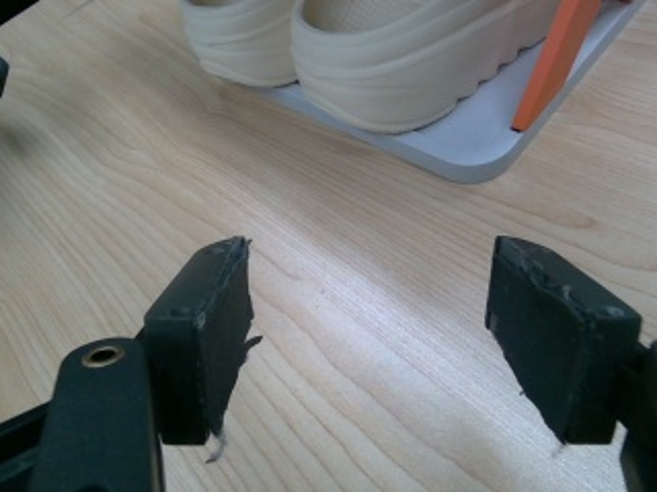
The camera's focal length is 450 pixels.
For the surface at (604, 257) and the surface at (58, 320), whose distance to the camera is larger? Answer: the surface at (58, 320)
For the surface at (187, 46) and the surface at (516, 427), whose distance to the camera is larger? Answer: the surface at (187, 46)
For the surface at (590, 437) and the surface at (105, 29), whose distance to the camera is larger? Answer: the surface at (105, 29)
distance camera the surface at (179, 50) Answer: 340 millimeters
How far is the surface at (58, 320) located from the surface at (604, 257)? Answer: 254 millimeters
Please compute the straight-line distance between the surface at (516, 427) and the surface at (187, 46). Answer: 334 millimeters
